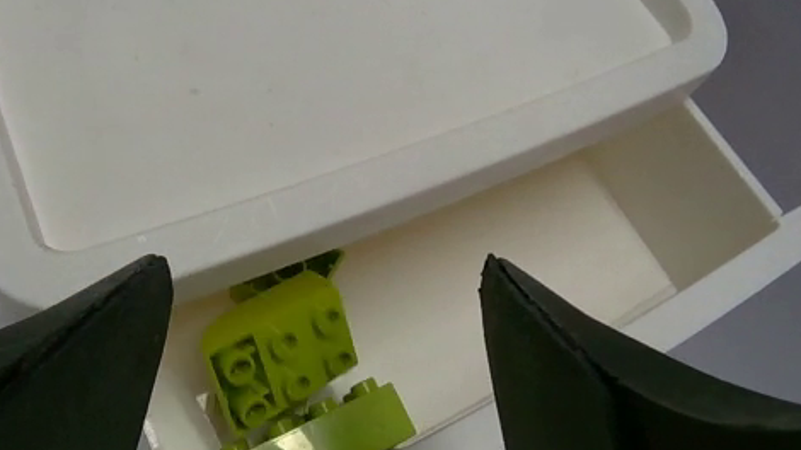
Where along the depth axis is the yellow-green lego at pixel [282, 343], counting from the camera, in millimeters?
approx. 219 mm
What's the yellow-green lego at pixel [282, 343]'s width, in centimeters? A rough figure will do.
approx. 5 cm
